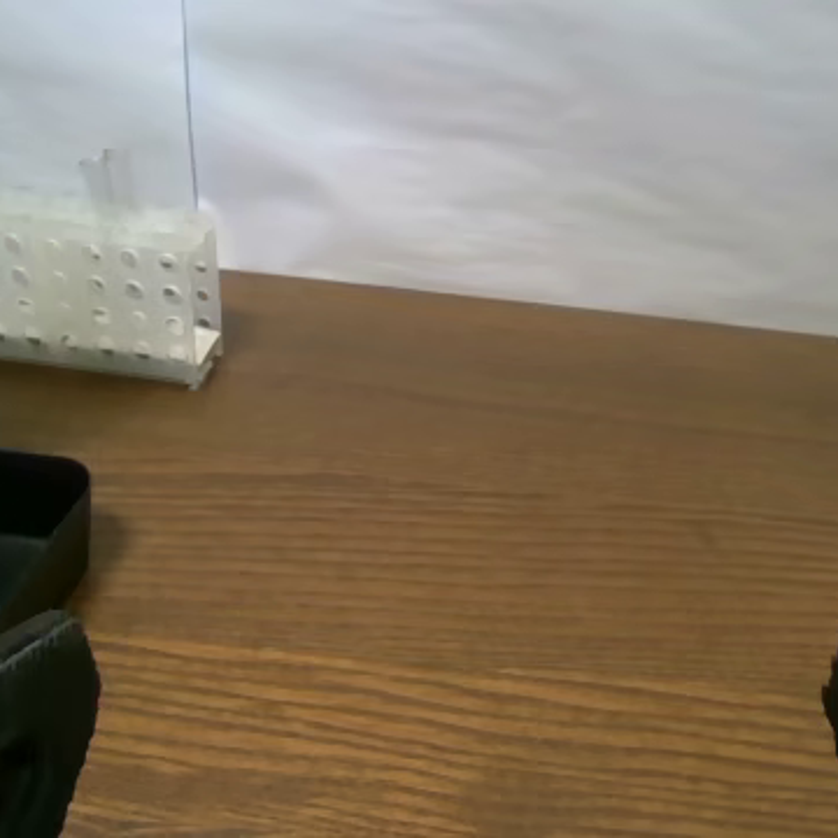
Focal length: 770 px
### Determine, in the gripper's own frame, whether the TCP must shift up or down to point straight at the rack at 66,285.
Move the gripper down.

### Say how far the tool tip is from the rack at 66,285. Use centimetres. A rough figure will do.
42 cm away.

